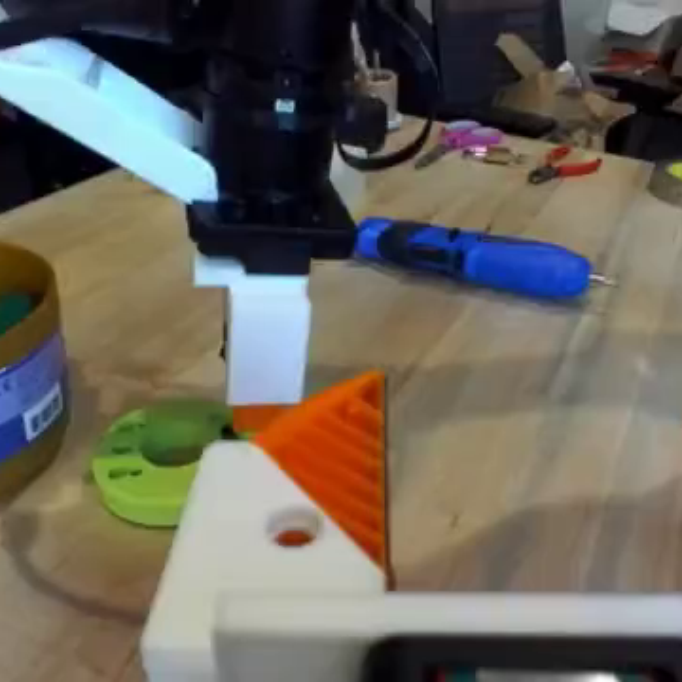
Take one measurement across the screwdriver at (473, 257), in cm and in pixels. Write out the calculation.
Actual size ≈ 4.3 cm
Endpoints: (469, 282), (478, 232)
Size in the image = √((478 − 469)² + (282 − 232)²) = 51 px
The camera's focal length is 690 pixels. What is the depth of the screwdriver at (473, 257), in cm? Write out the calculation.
Distance = focal length × actual size / size in the image = 690 × 4.3 / 51 = 58.2 cm
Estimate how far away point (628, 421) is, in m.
0.452
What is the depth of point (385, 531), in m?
0.144
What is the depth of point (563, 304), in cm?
57.8
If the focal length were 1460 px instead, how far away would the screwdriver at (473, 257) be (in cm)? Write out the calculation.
Distance = focal length × actual size / size in the image = 1460 × 4.3 / 51 = 123.1 cm
